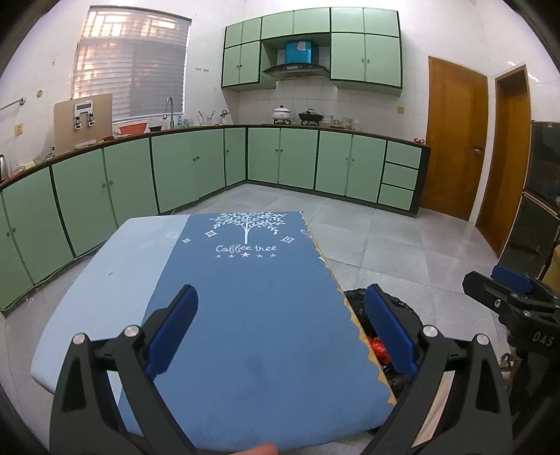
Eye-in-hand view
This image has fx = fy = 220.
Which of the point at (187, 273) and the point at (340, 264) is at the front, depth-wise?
the point at (187, 273)

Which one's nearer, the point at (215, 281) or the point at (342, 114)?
the point at (215, 281)

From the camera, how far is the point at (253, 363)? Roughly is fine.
0.2 m

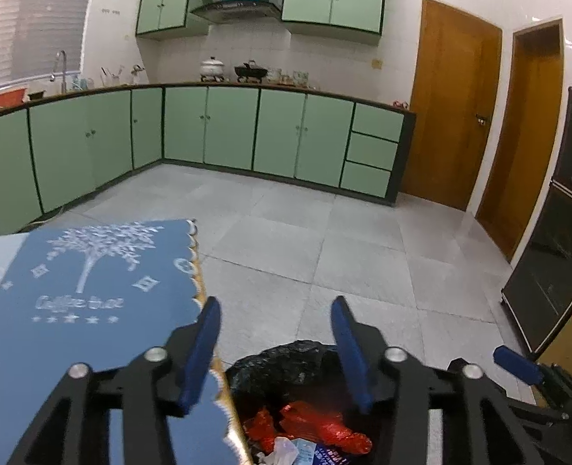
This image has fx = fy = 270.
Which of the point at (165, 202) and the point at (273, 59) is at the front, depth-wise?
the point at (165, 202)

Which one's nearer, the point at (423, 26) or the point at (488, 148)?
the point at (423, 26)

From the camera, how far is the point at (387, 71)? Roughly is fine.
2.1 m

